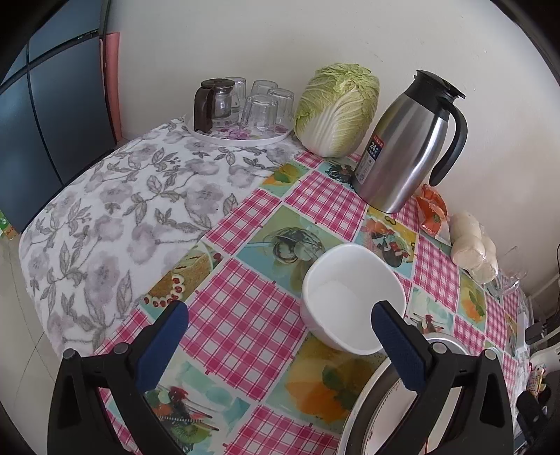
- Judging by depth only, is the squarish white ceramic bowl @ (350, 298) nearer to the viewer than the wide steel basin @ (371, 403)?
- nope
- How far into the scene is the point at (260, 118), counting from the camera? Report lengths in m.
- roughly 0.390 m
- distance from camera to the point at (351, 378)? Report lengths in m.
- roughly 0.197 m
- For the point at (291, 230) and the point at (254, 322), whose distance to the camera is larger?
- the point at (291, 230)
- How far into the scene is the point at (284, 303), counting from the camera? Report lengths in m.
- roughly 0.238 m
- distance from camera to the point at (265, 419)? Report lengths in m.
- roughly 0.159 m
